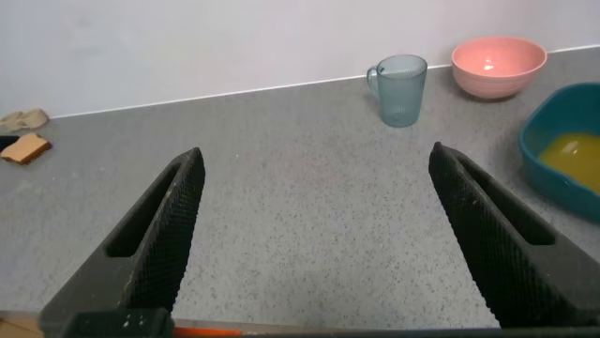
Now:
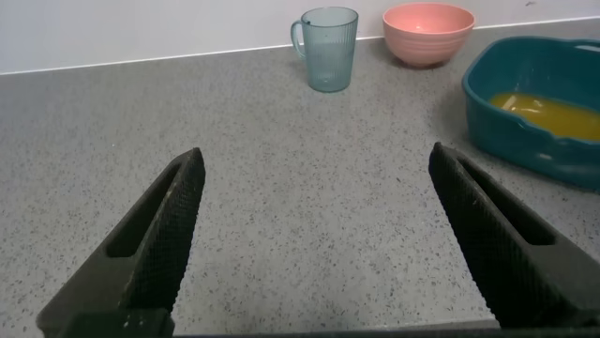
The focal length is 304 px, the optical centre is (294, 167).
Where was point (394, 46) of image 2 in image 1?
[461, 82]
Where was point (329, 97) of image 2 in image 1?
[399, 132]
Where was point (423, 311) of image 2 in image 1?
[466, 324]
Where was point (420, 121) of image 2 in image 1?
[481, 159]
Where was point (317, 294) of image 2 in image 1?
[385, 302]
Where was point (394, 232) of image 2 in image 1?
[448, 260]
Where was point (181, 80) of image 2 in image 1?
[273, 112]
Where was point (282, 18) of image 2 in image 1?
[358, 54]
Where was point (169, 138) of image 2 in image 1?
[269, 167]
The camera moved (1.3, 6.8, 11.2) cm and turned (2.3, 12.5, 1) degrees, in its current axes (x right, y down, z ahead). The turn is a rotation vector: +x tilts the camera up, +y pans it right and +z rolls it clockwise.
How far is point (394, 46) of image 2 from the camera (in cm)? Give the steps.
Same point in image 1: (461, 82)
Lens distortion: small
Without the rotation = (461, 82) rotated by (-2.3, -12.5, -1) degrees = (380, 100)
Disparity in y = 100 - 46 = 54 px
Pixels from centre = 100 - 167 = -67 px
Depth = (focal length * move down - pixels from centre * move ahead) / disparity = (304 * 6.8 - (-67) * 11.2) / 54 = (2067.2 - (-750.4)) / 54 = 2817.6 / 54 = 52.2 cm
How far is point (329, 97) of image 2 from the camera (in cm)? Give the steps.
Same point in image 1: (399, 132)
Lens distortion: small
Without the rotation = (399, 132) rotated by (-2.3, -12.5, -1) degrees = (328, 145)
Disparity in y = 145 - 97 = 48 px
Pixels from centre = 145 - 167 = -22 px
Depth = (focal length * move down - pixels from centre * move ahead) / disparity = (304 * 6.8 - (-22) * 11.2) / 48 = (2067.2 - (-246.4)) / 48 = 2313.6 / 48 = 48.2 cm
